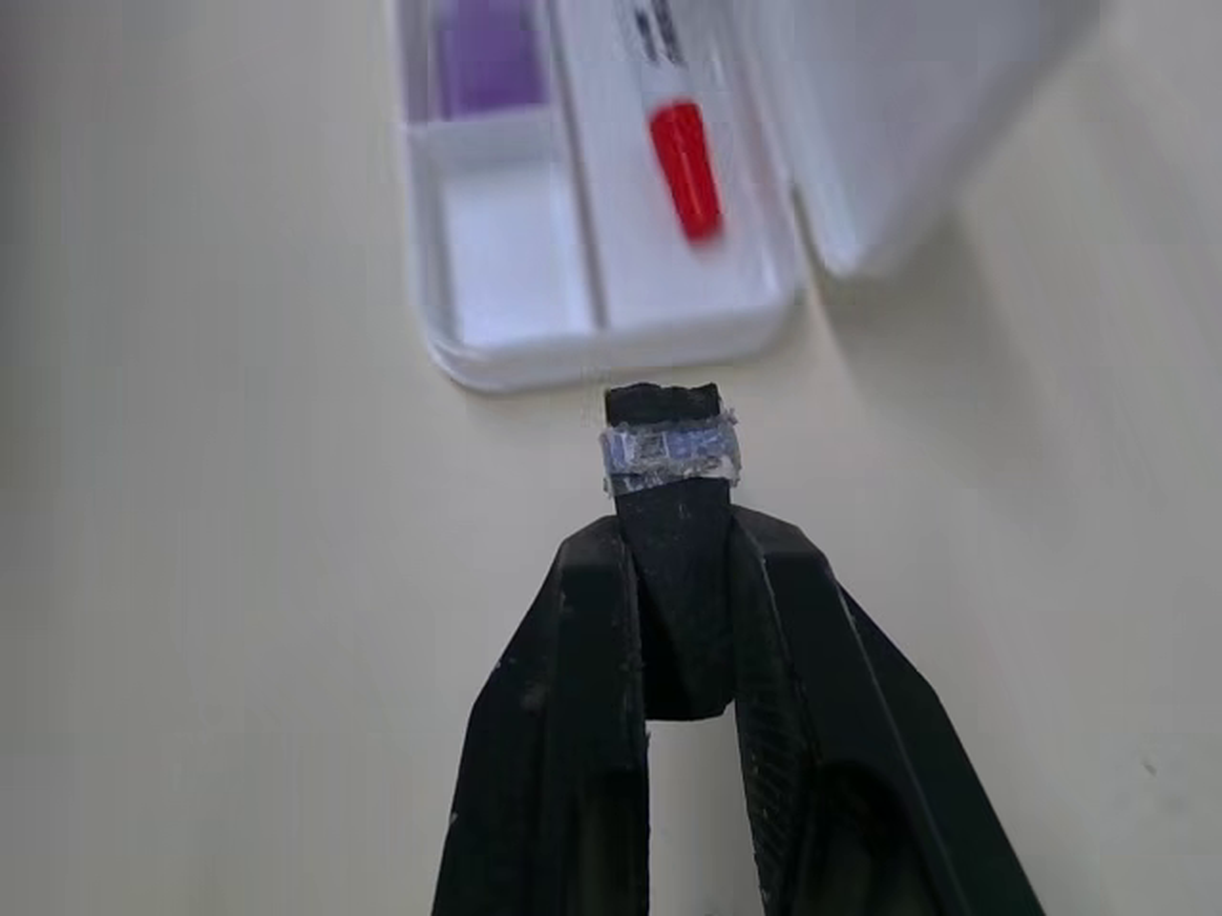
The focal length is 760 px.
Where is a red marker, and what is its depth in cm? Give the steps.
Position in the image: (676, 123)
Edges: (650, 123), (700, 110)
Span in pixels = √((700 − 650)² + (123 − 110)²) = 52 px
Real span ≈ 1.2 cm
Depth = focal length × real span ÷ span in pixels = 760 × 1.2 ÷ 52 = 17.5 cm
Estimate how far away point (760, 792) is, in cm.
7.3
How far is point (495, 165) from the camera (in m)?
0.19
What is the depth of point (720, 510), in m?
0.09
